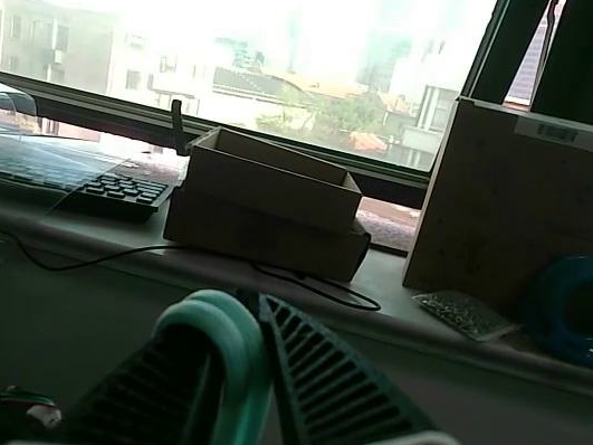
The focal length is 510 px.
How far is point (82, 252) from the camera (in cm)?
48.2
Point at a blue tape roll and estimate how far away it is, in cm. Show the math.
Location: (583, 309)
Endpoints: (576, 256), (576, 362)
Apparent size = 362 - 256 = 106 px
Actual size ≈ 10.3 cm
Depth = focal length × actual size / apparent size = 510 × 10.3 / 106 = 49.6 cm
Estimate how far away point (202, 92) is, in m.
0.939
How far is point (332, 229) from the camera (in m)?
0.484
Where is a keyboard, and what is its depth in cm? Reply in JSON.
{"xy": [98, 191], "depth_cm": 54.1}
